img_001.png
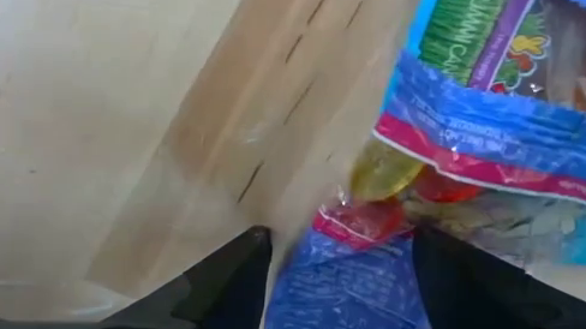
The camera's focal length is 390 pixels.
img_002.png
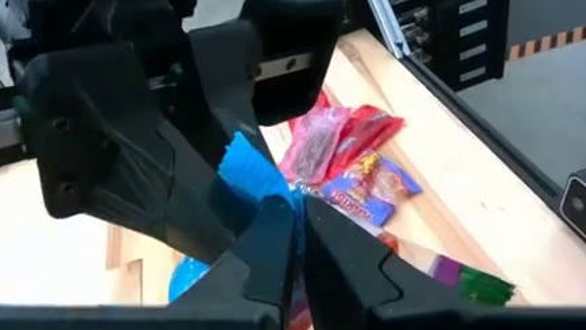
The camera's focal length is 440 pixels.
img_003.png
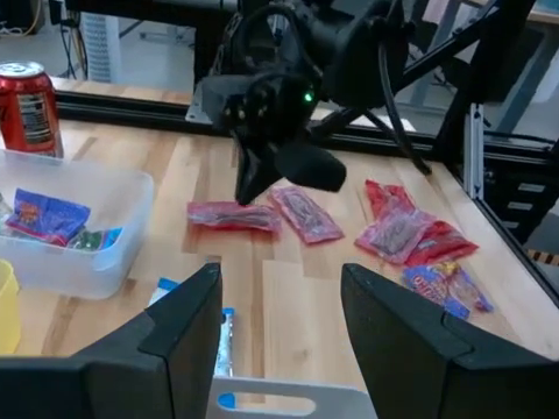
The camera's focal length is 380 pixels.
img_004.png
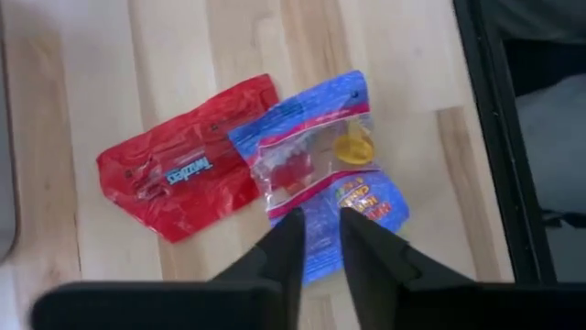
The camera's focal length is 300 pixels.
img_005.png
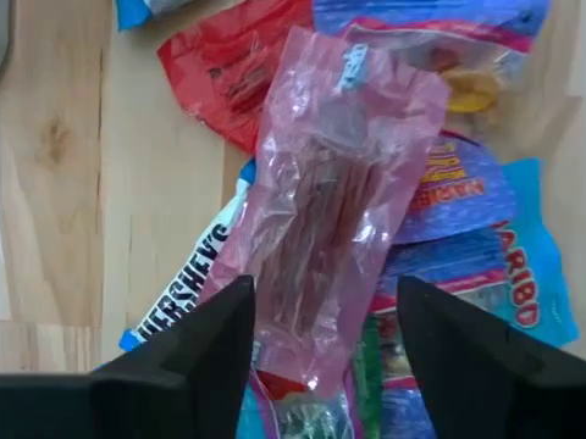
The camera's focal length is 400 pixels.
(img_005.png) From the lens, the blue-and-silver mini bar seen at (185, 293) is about 5.6 inches away.
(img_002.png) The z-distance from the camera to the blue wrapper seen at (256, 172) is 4.3 inches.
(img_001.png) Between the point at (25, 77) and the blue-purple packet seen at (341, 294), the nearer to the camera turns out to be the point at (25, 77).
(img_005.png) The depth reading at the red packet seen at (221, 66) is 5.4 inches.
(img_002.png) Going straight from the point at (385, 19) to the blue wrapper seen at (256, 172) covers 21.1 inches.
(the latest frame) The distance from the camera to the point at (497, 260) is 5.4 inches.
